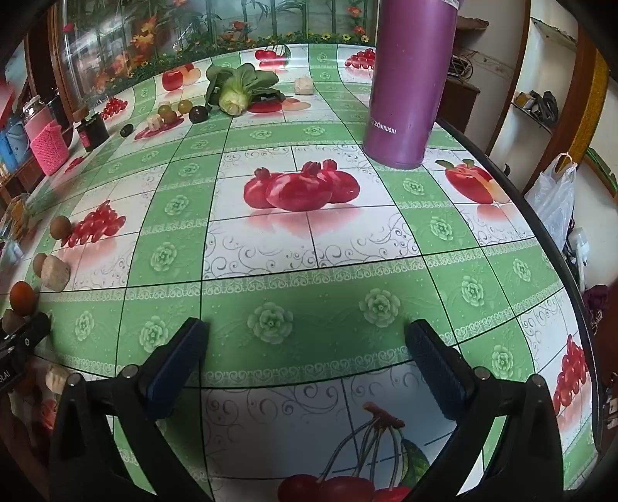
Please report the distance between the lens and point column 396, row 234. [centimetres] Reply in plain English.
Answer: The distance between the lens and point column 396, row 234 is 14.9 cm.
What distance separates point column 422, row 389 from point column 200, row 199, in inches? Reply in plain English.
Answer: Straight-line distance, point column 422, row 389 to point column 200, row 199: 7.5 in.
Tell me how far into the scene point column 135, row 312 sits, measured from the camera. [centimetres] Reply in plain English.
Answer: Relative to the camera, point column 135, row 312 sits at a depth of 11.2 cm.
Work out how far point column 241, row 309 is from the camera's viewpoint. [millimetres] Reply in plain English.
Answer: The z-distance from the camera to point column 241, row 309 is 118 mm.
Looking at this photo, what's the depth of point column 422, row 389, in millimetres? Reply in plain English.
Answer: Measured from the camera, point column 422, row 389 is 91 mm away.
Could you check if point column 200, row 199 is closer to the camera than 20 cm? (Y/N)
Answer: Y
